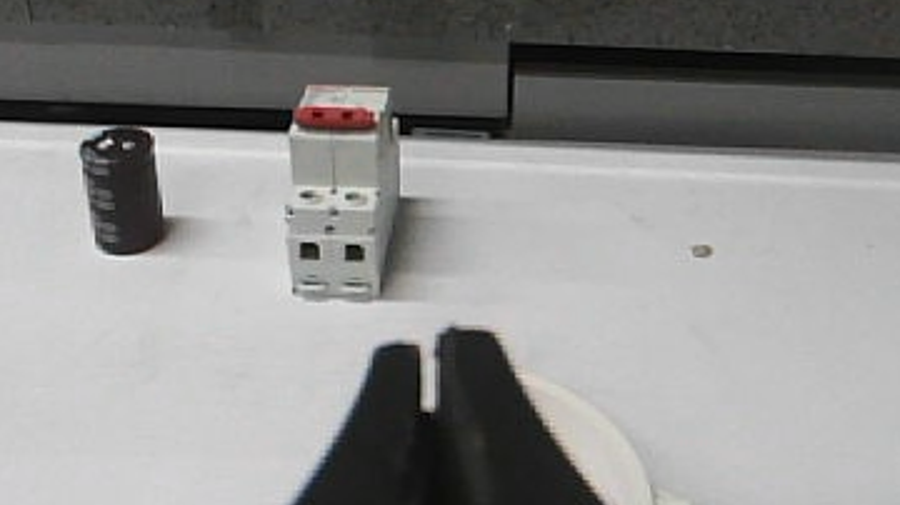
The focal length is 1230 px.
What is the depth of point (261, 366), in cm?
45.9
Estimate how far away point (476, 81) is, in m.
0.615
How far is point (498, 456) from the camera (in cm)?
8.9
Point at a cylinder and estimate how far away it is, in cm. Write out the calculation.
Location: (116, 156)
Opposite edges: (114, 128), (131, 254)
Size in the image = √((131 − 114)² + (254 − 128)²) = 127 px
True size ≈ 5.5 cm
Depth = focal length × true size ÷ size in the image = 1230 × 5.5 ÷ 127 = 53.3 cm
